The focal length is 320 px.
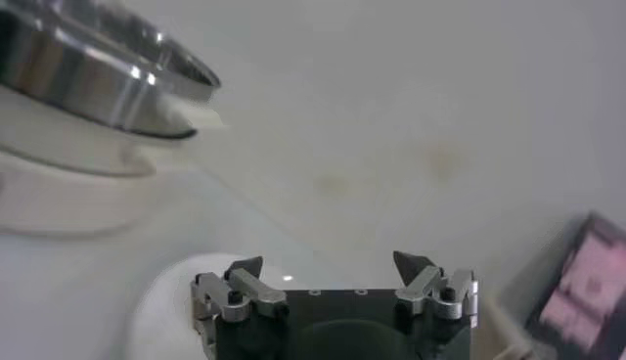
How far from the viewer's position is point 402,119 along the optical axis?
2.010 feet

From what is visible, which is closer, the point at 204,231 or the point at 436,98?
the point at 204,231

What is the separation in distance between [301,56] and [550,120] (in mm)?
469

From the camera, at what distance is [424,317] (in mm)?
151

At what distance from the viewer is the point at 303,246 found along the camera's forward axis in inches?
27.34

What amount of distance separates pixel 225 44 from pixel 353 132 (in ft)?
1.042

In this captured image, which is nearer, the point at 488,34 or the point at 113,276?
the point at 113,276

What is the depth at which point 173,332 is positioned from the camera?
13.35 inches

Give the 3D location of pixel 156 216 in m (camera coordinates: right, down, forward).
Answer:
(-0.220, 0.042, 0.442)

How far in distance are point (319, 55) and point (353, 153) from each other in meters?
0.201

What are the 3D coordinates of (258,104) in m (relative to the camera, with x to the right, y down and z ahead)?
(-0.116, -0.168, 0.661)

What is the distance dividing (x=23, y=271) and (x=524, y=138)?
0.720m

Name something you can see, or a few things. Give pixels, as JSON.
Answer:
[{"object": "steamer", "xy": [98, 67]}]

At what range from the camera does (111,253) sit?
1.159 feet

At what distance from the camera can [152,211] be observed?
1.461ft

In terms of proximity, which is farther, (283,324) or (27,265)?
(27,265)

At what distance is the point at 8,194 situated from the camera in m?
0.316

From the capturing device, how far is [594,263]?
0.586 m
